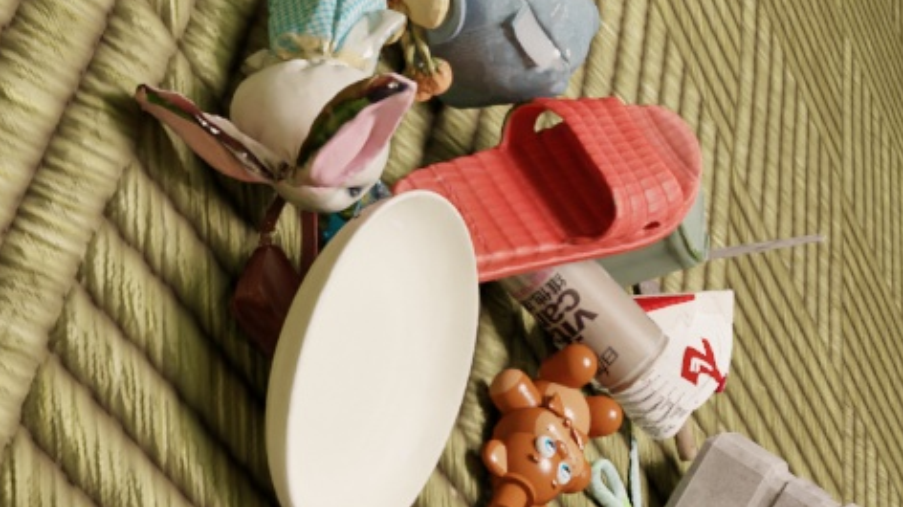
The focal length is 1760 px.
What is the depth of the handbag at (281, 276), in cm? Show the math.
Edge pixels: (309, 214), (251, 346)
Real span across the view ≈ 7.3 cm
Apparent span = sqrt((309 - 251)^2 + (346 - 214)^2) = 144 px
Depth = focal length * real span / apparent span = 1760 * 7.3 / 144 = 89.2 cm
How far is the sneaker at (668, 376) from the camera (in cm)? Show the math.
Edge pixels: (665, 294), (665, 438)
Real span across the view ≈ 10.4 cm
Apparent span = 438 - 294 = 144 px
Depth = focal length * real span / apparent span = 1760 * 10.4 / 144 = 127.1 cm
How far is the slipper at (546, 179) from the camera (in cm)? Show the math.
Edge pixels: (393, 195), (693, 133)
Real span across the view ≈ 18.3 cm
Apparent span = sqrt((693 - 393)^2 + (195 - 133)^2) = 306 px
Depth = focal length * real span / apparent span = 1760 * 18.3 / 306 = 105.3 cm
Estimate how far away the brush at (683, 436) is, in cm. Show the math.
Edge pixels: (651, 296), (690, 463)
Real span across the view ≈ 13.5 cm
Apparent span = sqrt((690 - 651)^2 + (463 - 296)^2) = 171 px
Depth = focal length * real span / apparent span = 1760 * 13.5 / 171 = 138.9 cm
